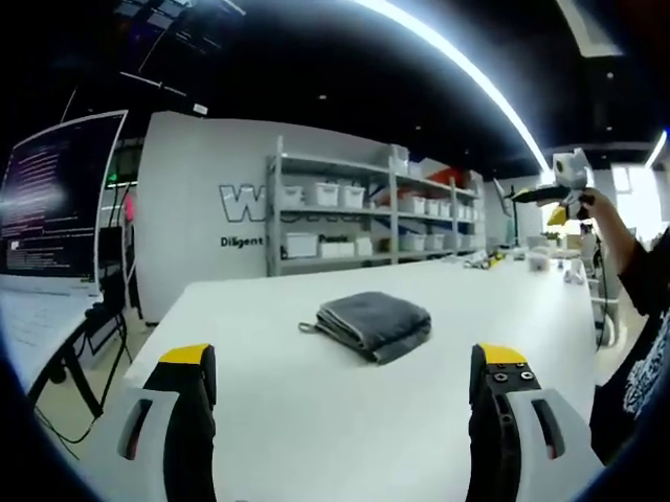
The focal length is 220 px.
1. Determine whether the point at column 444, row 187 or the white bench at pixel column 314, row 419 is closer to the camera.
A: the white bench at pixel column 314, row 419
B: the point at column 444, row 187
A
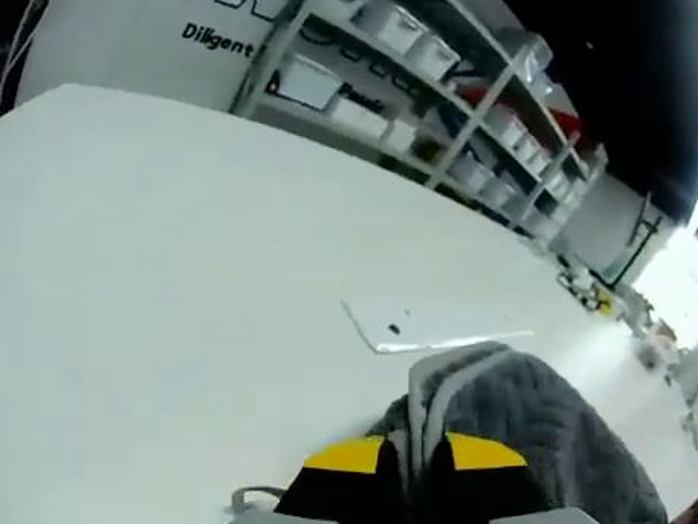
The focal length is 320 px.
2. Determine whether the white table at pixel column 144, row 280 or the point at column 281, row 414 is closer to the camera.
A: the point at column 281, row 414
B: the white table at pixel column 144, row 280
A
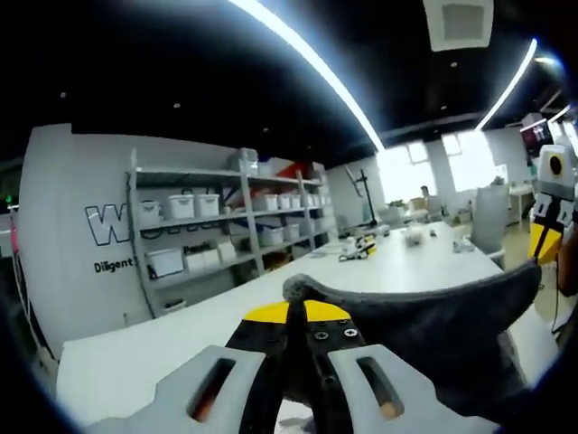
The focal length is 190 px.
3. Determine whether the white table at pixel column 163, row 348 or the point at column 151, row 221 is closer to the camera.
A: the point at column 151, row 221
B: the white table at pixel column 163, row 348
B
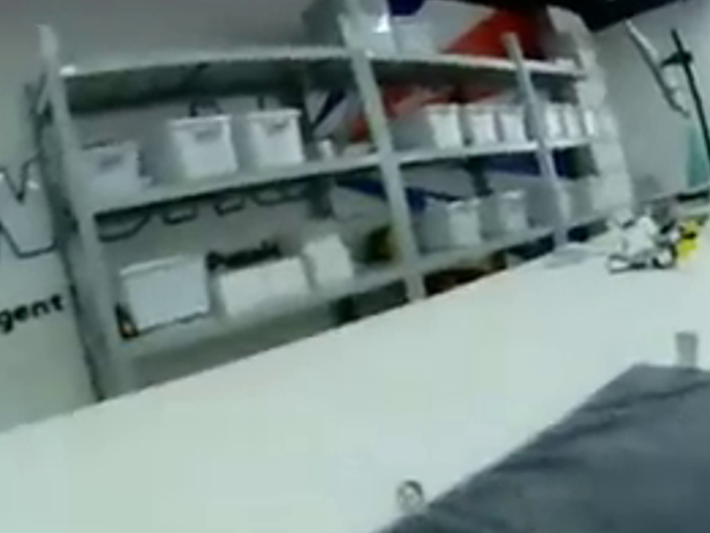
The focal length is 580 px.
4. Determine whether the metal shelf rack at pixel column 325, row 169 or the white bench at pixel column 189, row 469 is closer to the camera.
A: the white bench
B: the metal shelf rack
A
